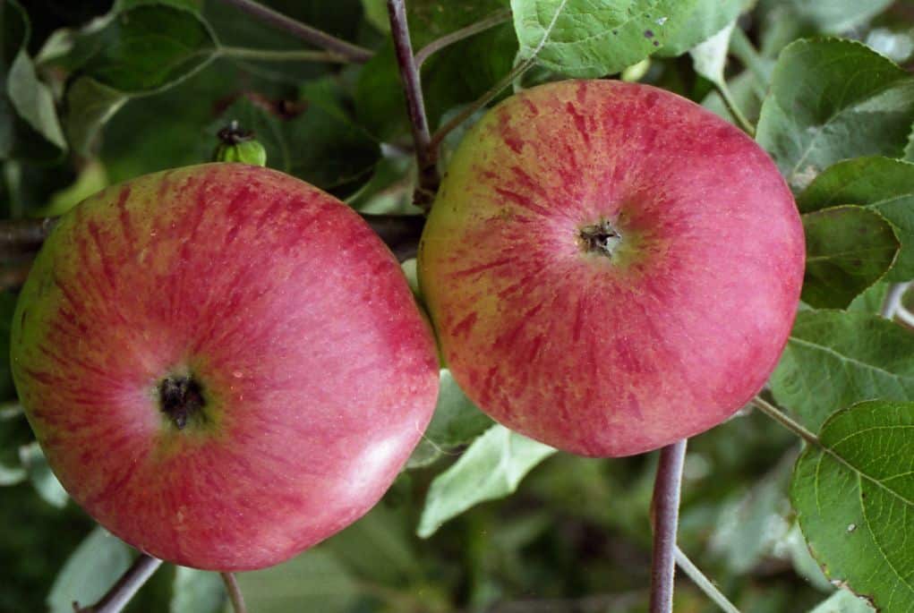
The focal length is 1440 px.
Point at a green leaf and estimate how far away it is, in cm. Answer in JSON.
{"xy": [309, 137], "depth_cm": 33.9}
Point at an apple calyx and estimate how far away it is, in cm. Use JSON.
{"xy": [181, 399], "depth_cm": 25.4}
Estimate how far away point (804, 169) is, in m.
0.312
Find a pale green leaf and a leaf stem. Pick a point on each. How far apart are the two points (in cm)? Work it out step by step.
Pale green leaf: pixel (481, 476), depth ≈ 35.9 cm
Leaf stem: pixel (280, 55), depth ≈ 37.5 cm
Offset in the image plane ≈ 12.0 cm
Depth offset = 37.5 - 35.9 = 1.6 cm
Straight-line distance = sqrt(offset in the image plane^2 + depth offset^2) = sqrt(12.0^2 + 1.6^2) = 12.1 cm
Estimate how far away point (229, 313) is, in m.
0.253
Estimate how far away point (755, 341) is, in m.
0.259
